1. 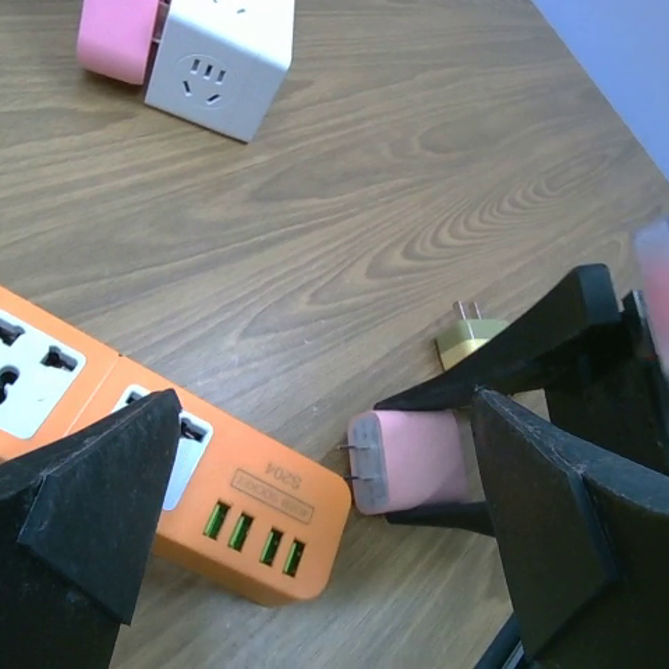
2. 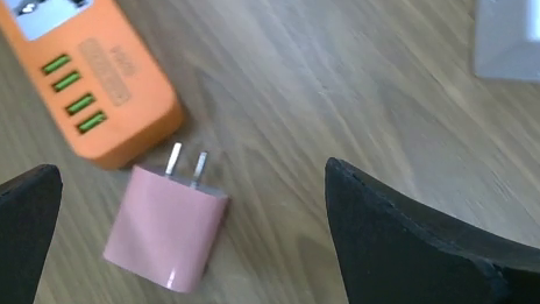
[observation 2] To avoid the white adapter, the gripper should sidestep left.
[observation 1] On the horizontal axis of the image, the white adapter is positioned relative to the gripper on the left.
